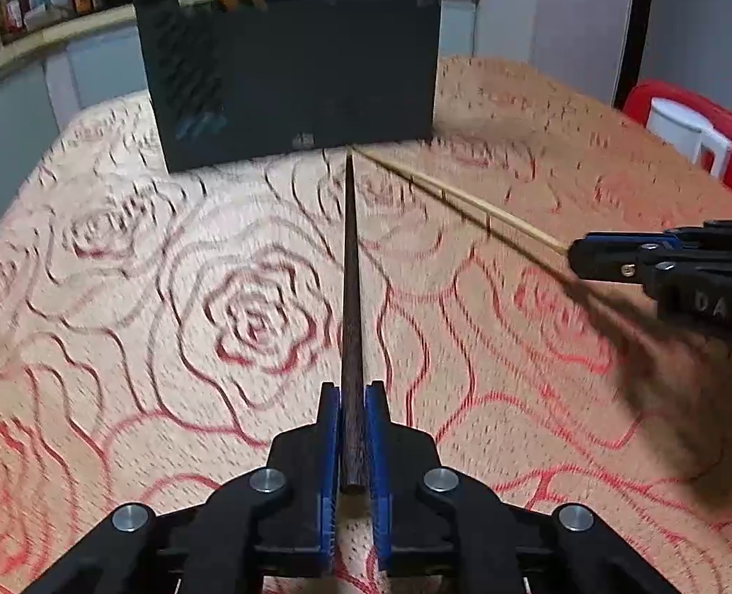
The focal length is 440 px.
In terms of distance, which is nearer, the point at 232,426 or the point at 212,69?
the point at 232,426

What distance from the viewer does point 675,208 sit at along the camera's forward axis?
277mm

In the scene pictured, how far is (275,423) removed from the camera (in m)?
0.151

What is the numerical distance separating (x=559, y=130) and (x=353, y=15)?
0.766 feet

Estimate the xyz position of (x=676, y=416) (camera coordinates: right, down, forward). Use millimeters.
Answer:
(134, 52, 148)

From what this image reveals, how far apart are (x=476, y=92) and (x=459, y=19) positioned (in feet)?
2.622

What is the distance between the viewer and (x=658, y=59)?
5.375 feet

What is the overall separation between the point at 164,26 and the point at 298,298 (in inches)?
7.79

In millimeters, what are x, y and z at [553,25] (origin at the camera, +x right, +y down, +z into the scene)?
(446, -631, 808)

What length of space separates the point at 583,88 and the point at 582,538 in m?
1.181

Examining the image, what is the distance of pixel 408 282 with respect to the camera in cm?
20.7

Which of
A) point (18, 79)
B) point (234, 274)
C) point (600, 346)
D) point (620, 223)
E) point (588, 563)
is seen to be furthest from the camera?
point (18, 79)

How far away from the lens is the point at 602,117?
418 millimetres

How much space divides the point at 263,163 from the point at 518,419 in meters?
0.241

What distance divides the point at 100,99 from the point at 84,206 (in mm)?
943

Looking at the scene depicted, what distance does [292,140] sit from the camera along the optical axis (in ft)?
0.987

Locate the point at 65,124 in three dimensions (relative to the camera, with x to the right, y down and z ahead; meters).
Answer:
(-0.824, -0.477, 0.924)

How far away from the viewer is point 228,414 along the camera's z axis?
15.2 cm

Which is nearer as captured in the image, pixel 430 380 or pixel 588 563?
pixel 588 563

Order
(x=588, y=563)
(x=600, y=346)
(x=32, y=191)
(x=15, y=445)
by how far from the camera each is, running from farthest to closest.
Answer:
(x=32, y=191) → (x=600, y=346) → (x=15, y=445) → (x=588, y=563)

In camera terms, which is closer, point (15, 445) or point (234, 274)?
point (15, 445)

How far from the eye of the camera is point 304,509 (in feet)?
0.231

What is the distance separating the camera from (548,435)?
0.147 meters
